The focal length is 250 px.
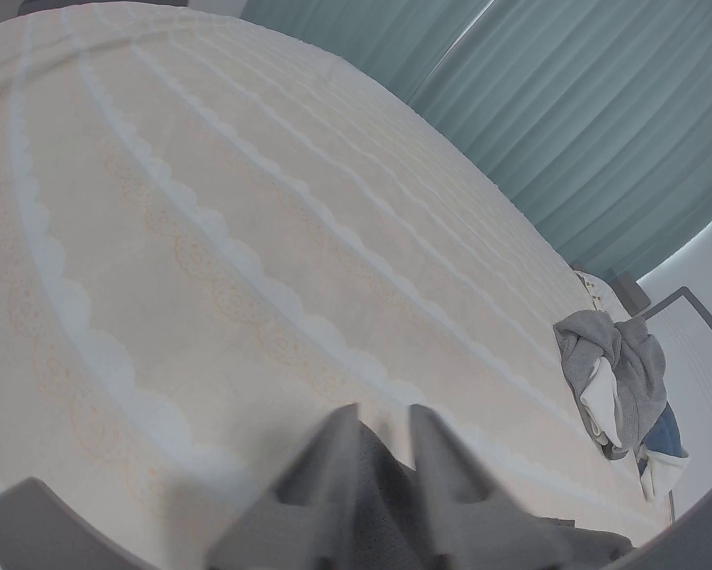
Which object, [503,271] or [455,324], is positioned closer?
[455,324]

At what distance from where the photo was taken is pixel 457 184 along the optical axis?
474 mm

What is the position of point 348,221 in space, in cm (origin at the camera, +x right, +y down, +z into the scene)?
(-0.6, -4.9, 19.3)

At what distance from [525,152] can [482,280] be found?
1.257 metres

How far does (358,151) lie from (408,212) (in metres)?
0.106

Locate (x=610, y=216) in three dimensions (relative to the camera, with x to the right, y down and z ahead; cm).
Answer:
(136.7, -37.4, 93.8)

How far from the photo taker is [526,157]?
1047 mm

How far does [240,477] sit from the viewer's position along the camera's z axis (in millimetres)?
74

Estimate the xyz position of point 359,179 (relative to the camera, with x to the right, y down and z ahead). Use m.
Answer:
(0.002, -0.108, 0.246)

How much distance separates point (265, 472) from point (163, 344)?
0.062m

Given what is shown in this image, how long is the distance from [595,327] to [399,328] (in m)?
0.361

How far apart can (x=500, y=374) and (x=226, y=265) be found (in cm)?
21.4

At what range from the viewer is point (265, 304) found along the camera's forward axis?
121mm

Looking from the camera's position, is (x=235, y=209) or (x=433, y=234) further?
(x=433, y=234)

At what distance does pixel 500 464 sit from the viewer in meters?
0.129

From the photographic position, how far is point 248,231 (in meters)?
0.139

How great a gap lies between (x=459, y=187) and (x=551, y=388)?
408mm

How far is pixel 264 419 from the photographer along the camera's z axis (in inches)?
3.60

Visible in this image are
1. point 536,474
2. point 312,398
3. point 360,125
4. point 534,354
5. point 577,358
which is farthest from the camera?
point 360,125

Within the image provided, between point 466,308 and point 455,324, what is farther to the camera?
point 466,308

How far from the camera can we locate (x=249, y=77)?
0.883ft

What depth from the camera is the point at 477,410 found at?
0.148 meters

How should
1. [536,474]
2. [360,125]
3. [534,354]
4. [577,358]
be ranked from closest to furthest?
[536,474]
[534,354]
[577,358]
[360,125]
